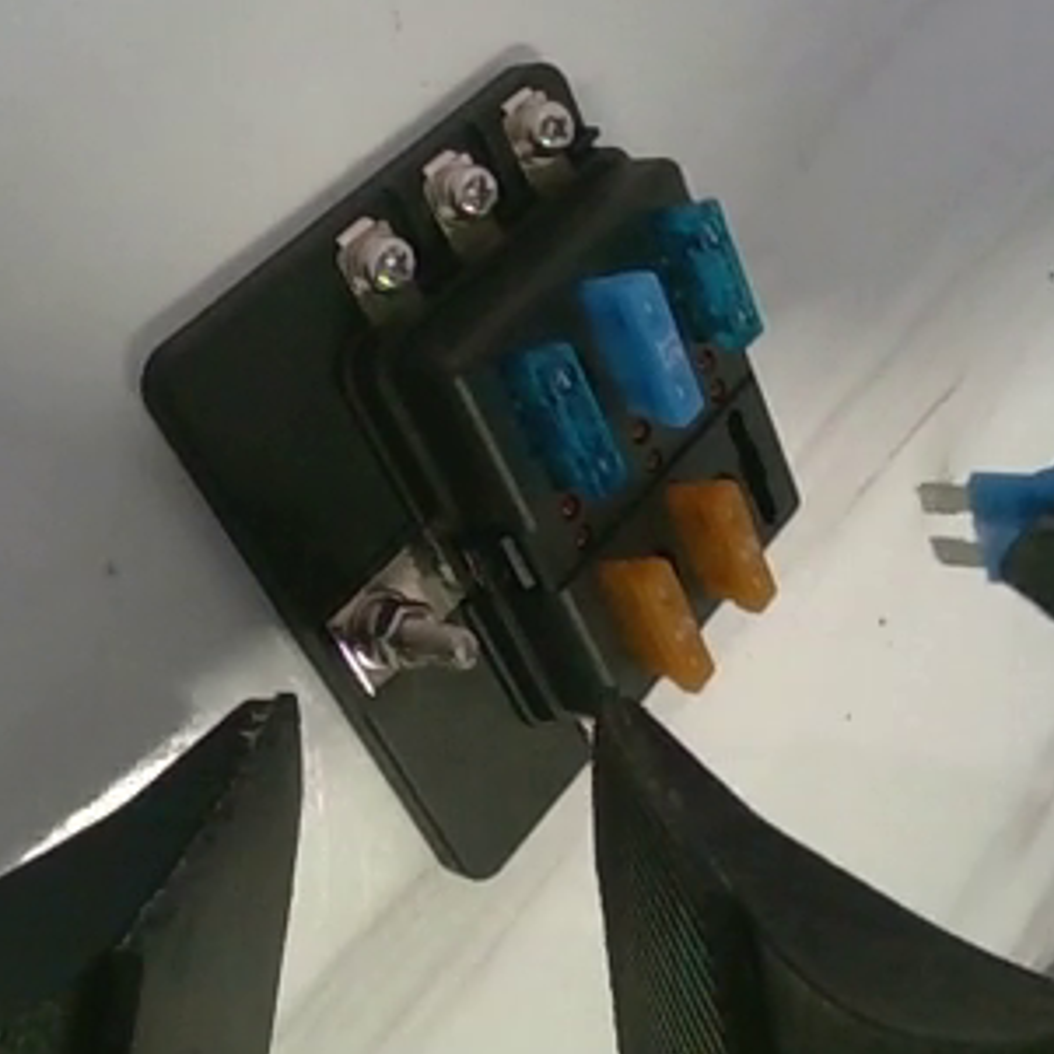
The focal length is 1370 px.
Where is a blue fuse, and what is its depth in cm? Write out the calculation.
Location: (642, 351)
Edges: (614, 278), (672, 424)
Span in the image = √((672 − 614)² + (424 − 278)²) = 157 px
Physical span ≈ 1.8 cm
Depth = focal length × physical span / span in the image = 1370 × 1.8 / 157 = 15.7 cm
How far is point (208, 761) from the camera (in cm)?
12.2
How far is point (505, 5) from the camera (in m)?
0.169
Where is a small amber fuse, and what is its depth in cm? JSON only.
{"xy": [642, 593], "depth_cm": 16.0}
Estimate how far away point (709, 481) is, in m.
0.171
